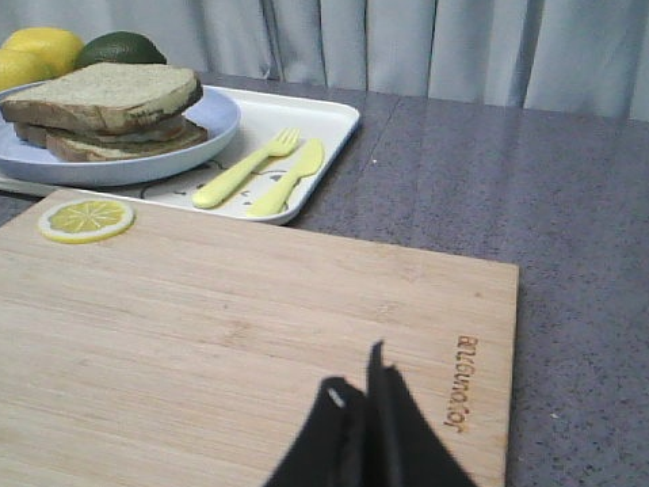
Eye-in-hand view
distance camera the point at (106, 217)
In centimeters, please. about 45.7 centimeters
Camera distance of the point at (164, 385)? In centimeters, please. about 32.3 centimeters
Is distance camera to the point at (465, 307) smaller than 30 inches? yes
